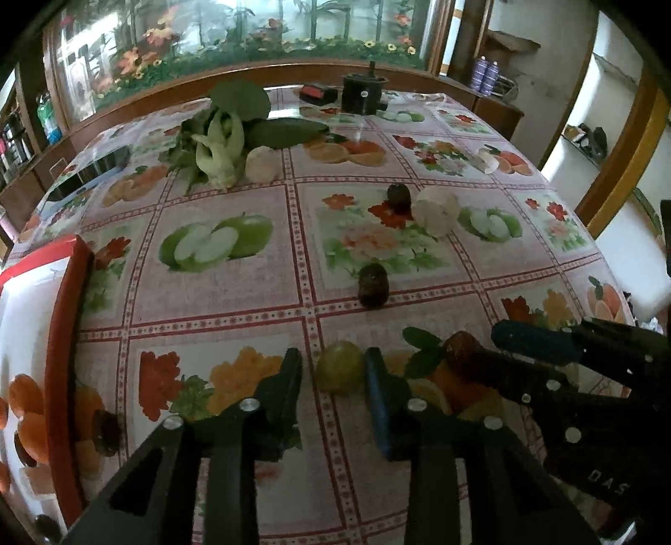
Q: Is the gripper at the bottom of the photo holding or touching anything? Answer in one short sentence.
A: A small round green fruit is at the tip of the right-hand finger, but it isn't clearly gripped between the fingers.
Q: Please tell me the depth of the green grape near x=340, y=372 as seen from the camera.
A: Approximately 109mm
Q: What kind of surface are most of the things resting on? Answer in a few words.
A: A table with a patterned tablecloth
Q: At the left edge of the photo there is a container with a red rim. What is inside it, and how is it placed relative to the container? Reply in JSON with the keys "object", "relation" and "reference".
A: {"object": "orange and dark fruit-like pieces", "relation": "in", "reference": "red-rimmed container"}
